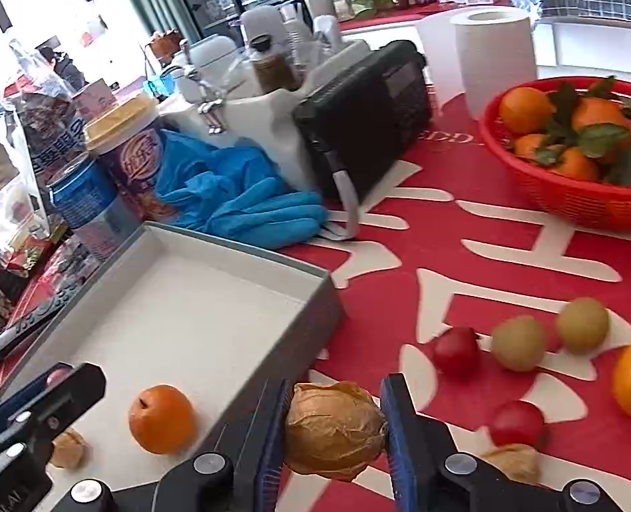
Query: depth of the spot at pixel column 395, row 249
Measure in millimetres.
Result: approx. 265 millimetres
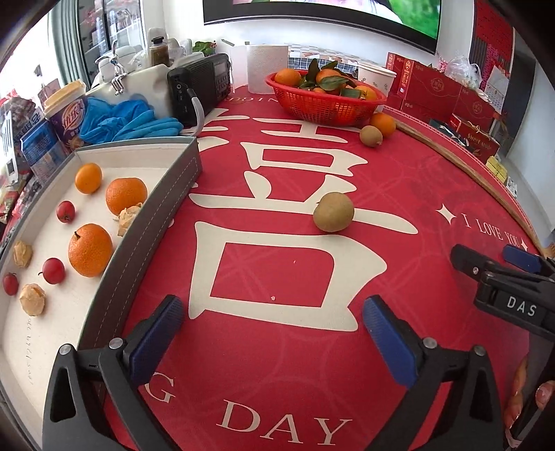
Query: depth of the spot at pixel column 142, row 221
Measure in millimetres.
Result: approx. 111 millimetres
